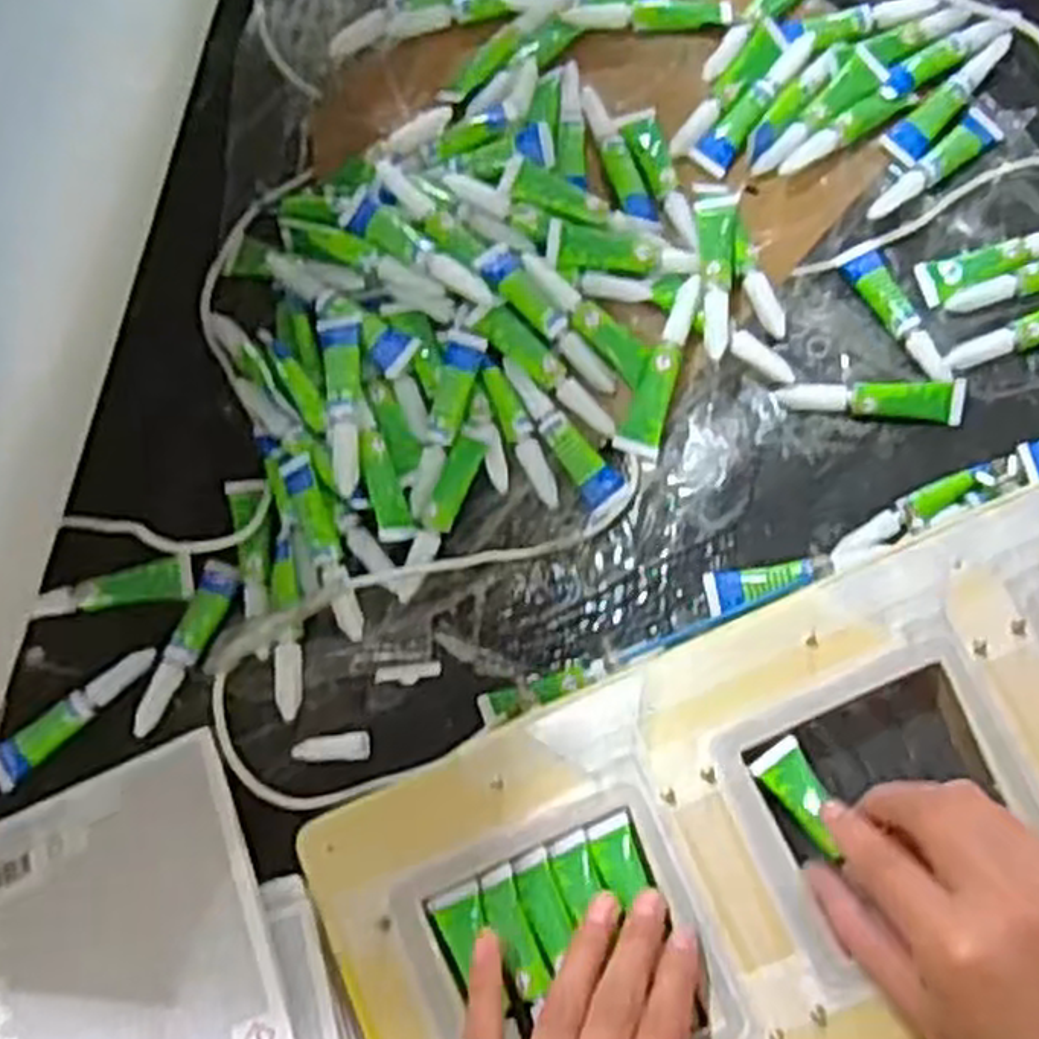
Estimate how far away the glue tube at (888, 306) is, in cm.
51.2
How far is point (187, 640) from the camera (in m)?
0.474
